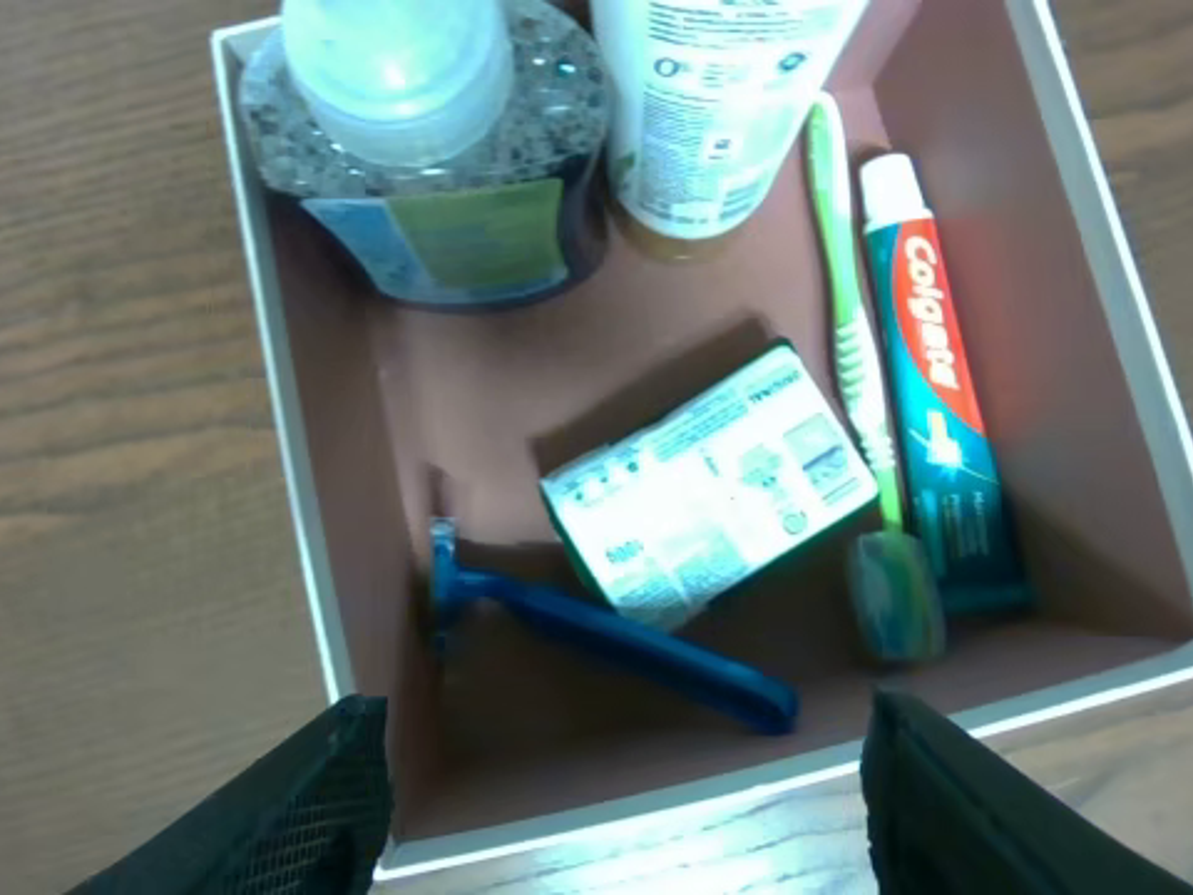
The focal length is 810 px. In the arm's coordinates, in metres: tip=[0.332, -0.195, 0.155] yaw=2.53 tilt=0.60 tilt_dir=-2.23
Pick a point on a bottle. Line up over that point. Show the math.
Bottle: pixel (423, 103)
Where the gripper would land: (591, 638)
Offset right in the image ≈ -0.033 m
Offset up in the image ≈ 0.105 m
Image right, in the arm's axes = (cos(yaw), sin(yaw)) = (cos(2.53), sin(2.53)) = (-0.819, 0.574)
Image up, in the arm's axes = (-sin(yaw), cos(yaw)) = (-0.574, -0.819)
Move = offset right × image right + offset up × image up = -0.033 × (-0.819, 0.574) + 0.105 × (-0.574, -0.819) = (-0.033, -0.105) m
Target = tip + move = (0.332, -0.195) + (-0.033, -0.105) = (0.299, -0.300) m
Distance to move = √((-0.033)² + (-0.105)²) = 0.110 m
Lined up before the move (within 0.02 m)? 0.110 ≥ 0.02, so no
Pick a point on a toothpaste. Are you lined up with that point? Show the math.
Toothpaste: pixel (960, 520)
Where the gripper would land: (591, 638)
Offset right in the image ≈ 0.112 m
Offset up in the image ≈ 0.035 m
Image right, in the arm's axes = (cos(yaw), sin(yaw)) = (cos(2.53), sin(2.53)) = (-0.819, 0.574)
Image up, in the arm's axes = (-sin(yaw), cos(yaw)) = (-0.574, -0.819)
Move = offset right × image right + offset up × image up = 0.112 × (-0.819, 0.574) + 0.035 × (-0.574, -0.819) = (-0.112, 0.036) m
Target = tip + move = (0.332, -0.195) + (-0.112, 0.036) = (0.220, -0.159) m
Distance to move = √((-0.112)² + 0.036²) = 0.118 m
Lined up (within 0.02 m)? 0.118 ≥ 0.02, so no
